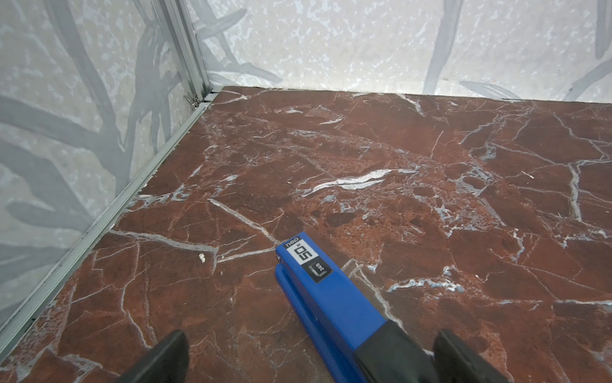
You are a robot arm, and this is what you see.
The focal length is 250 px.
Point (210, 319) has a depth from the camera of 17 centimetres.
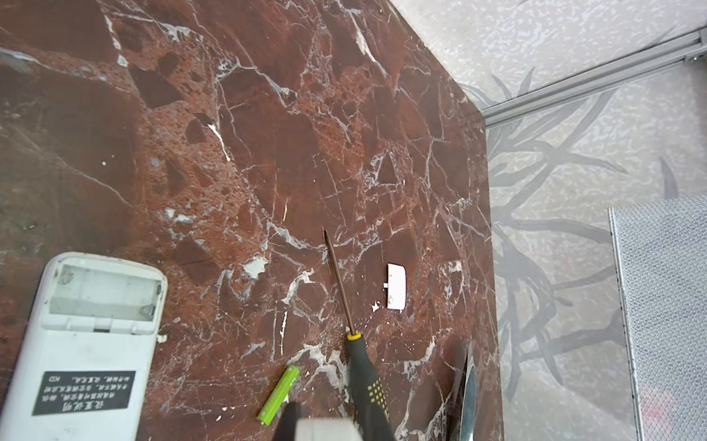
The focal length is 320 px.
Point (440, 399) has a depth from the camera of 44 centimetres.
